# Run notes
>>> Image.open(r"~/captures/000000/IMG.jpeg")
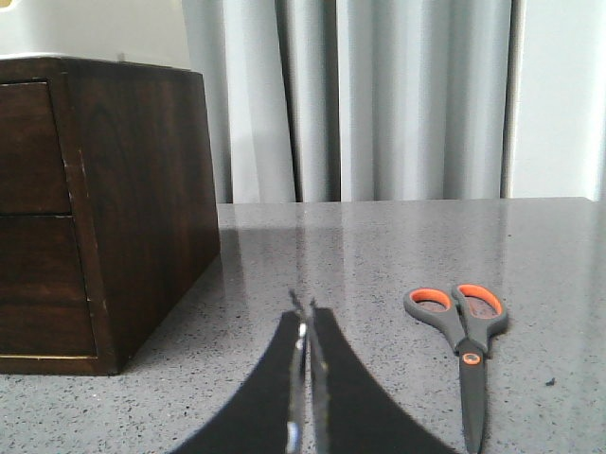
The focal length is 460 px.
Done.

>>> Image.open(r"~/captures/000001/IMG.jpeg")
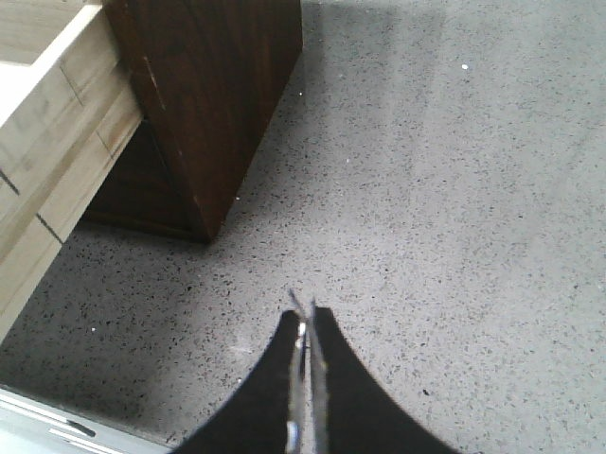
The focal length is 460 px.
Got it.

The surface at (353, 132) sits 15.8 inches from the camera.
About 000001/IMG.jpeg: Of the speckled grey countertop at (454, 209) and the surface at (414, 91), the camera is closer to the speckled grey countertop at (454, 209).
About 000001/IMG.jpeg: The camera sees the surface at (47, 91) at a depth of 6.9 inches.
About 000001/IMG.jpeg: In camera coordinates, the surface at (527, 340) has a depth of 11.1 inches.
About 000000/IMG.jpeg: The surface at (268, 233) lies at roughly 24.6 inches from the camera.
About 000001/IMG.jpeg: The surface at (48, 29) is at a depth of 10.6 inches.
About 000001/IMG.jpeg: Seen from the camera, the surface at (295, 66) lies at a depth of 18.2 inches.
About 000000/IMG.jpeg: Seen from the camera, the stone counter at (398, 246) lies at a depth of 21.5 inches.
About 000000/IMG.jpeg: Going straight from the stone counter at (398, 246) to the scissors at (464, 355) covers 9.6 inches.
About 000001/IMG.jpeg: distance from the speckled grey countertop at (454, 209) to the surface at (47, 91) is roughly 10.6 inches
